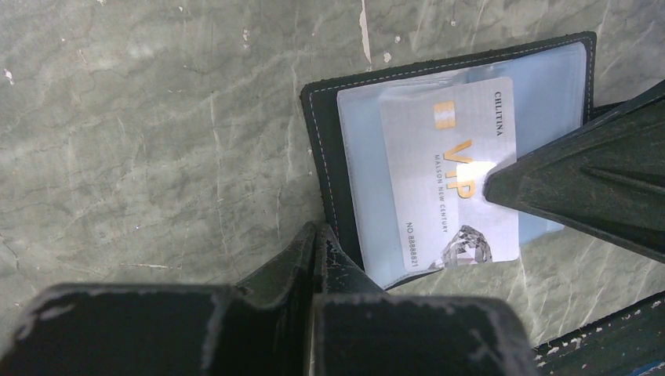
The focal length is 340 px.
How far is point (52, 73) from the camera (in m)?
0.110
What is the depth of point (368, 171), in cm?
14.6
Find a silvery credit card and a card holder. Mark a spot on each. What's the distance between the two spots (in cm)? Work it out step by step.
Silvery credit card: pixel (448, 124), depth ≈ 14.8 cm
Card holder: pixel (317, 95), depth ≈ 13.5 cm
Difference in the image plane ≈ 5.8 cm
Depth difference = 14.8 - 13.5 = 1.3 cm
Distance = √(difference in the image plane² + depth difference²) = √(5.8² + 1.3²) = 5.9 cm
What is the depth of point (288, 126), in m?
0.139
